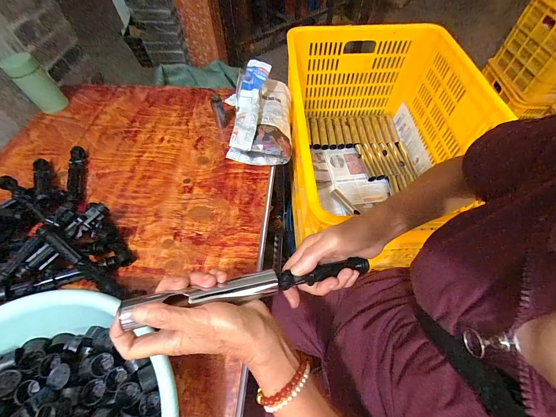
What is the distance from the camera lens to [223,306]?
0.736 feet

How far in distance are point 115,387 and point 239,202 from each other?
31.1cm

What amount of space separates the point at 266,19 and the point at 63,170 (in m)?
1.875

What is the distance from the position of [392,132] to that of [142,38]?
5.371ft

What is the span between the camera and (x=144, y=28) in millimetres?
1535

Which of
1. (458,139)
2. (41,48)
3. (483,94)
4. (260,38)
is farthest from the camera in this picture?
(260,38)

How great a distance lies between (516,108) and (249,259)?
63.27 inches

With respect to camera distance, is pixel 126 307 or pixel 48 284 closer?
pixel 126 307

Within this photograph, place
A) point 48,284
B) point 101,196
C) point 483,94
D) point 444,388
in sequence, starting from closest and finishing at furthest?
1. point 444,388
2. point 48,284
3. point 101,196
4. point 483,94

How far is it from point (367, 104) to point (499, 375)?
882 mm

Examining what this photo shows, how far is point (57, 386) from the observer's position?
285mm

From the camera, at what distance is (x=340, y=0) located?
81.05 inches

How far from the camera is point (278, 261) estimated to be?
1.044m

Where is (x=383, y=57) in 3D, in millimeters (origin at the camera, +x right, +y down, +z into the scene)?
(314, -450, 755)

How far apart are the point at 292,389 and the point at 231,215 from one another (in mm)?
304

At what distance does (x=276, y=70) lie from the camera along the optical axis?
2.079 meters

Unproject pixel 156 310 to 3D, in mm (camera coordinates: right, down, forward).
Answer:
(-101, 85, 210)

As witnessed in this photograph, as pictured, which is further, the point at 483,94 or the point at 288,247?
the point at 288,247

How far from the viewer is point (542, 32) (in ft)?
3.802

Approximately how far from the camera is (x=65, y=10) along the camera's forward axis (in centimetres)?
146.7

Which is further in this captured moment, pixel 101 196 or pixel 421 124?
pixel 421 124

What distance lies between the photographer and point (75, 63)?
2.725ft

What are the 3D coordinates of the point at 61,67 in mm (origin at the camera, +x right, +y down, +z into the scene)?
(-677, -441, 790)
